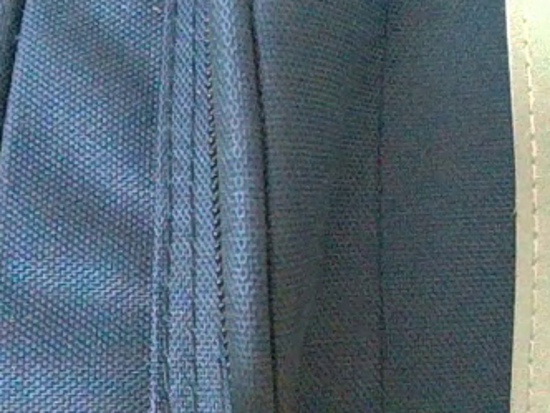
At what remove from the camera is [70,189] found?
115mm

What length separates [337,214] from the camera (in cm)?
11.3

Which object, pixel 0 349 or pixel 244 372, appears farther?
pixel 0 349

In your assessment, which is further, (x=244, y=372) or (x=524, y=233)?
(x=524, y=233)

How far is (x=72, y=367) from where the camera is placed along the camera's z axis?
0.111 metres

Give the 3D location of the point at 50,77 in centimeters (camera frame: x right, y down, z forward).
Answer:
(-4.2, -2.4, 11.9)

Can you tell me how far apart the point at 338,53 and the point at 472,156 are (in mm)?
31

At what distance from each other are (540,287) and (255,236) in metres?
0.056

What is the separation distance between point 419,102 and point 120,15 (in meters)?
0.057

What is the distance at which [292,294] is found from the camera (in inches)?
3.65

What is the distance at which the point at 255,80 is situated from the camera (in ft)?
0.294

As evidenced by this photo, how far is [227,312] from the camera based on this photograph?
8.7cm

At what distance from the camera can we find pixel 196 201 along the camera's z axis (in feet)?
0.338

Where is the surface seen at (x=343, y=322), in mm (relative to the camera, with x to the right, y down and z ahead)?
(12, 20, 112)

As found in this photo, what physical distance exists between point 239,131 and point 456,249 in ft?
0.160

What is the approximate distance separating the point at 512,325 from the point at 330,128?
0.047 metres

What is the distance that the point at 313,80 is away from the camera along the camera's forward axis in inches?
3.94

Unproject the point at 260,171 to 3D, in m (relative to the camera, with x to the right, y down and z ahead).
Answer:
(-0.002, -0.005, 0.088)

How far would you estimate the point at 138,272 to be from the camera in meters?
0.112

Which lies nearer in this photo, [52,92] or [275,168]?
[275,168]
